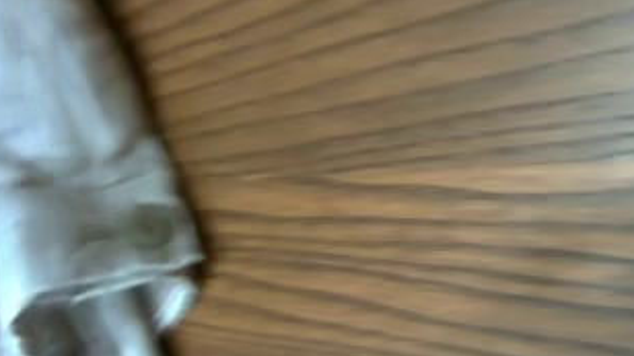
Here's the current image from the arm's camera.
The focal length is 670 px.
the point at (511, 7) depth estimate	15.8 centimetres.
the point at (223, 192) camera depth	23.0 centimetres.
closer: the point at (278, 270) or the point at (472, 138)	The point at (472, 138).
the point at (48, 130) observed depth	23.0 centimetres.
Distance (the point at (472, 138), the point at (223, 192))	9.5 centimetres.
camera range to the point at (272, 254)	21.8 centimetres.
